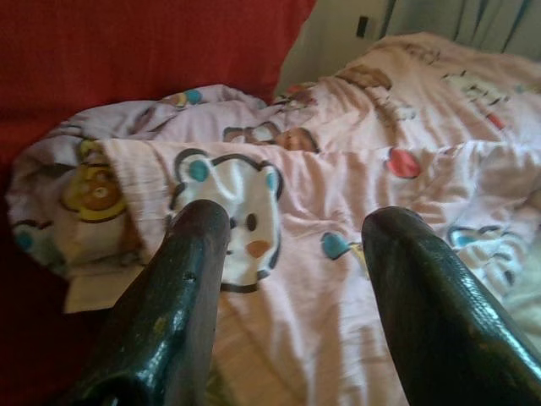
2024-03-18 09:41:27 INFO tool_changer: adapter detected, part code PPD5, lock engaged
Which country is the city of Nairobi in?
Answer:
Kenya
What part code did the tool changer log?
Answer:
PPD5
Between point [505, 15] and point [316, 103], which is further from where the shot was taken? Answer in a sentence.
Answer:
Of the two, point [316, 103] and point [505, 15], the farther is point [505, 15].
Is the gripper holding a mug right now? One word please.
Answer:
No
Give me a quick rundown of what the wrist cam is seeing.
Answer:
Two dark, shiny gripper fingers reach in from the bottom of the frame, with rumpled pale pink fabric covered in cartoon animal prints beyond them. A deep red surface fills the left side, and a light wall and pale curtain-like folds show at the top right.
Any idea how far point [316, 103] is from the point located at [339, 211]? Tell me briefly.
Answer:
Point [316, 103] and the point located at [339, 211] are 36.6 centimeters apart.
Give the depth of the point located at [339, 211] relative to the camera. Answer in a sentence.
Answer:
The point located at [339, 211] appears at a camera distance of 51.2 centimeters.
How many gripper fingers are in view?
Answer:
There are two gripper fingers in view.
